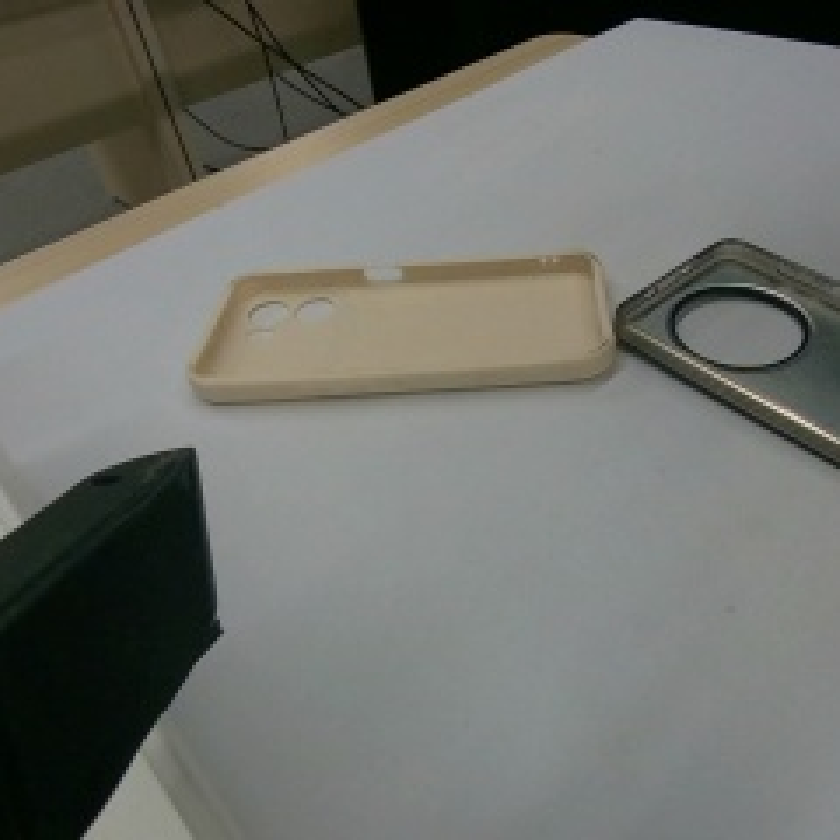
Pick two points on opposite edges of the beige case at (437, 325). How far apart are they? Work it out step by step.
True size ≈ 16.8 cm
Edge pixels: (205, 341), (607, 315)
Size in pixels = sqrt((607 - 205)^2 + (341 - 315)^2) = 403 px
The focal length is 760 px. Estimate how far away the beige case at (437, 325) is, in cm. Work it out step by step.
Depth = focal length * true size / size in pixels = 760 * 16.8 / 403 = 31.7 cm
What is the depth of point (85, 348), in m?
0.333
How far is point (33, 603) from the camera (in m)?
0.062
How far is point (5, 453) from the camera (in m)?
0.283
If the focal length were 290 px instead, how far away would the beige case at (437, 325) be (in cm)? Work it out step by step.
Depth = focal length * true size / size in pixels = 290 * 16.8 / 403 = 12.1 cm
